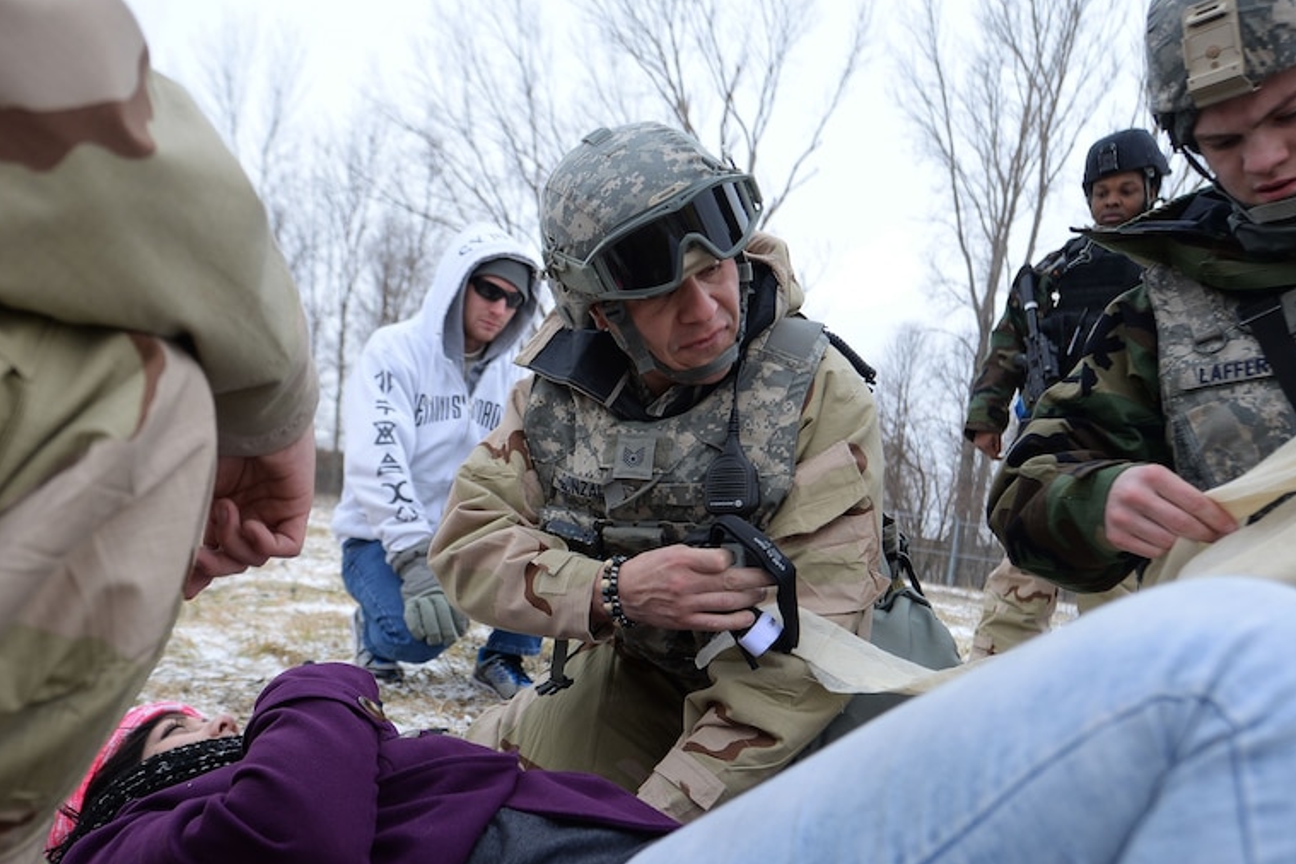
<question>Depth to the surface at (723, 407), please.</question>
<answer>Around 1837 mm.</answer>
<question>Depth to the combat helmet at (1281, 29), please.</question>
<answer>Around 1407 mm.</answer>
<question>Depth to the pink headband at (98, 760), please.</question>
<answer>Around 1491 mm.</answer>
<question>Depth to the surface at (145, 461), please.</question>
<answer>Around 783 mm.</answer>
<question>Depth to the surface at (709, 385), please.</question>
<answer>Around 1867 mm.</answer>
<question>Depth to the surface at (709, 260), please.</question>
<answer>Around 1791 mm.</answer>
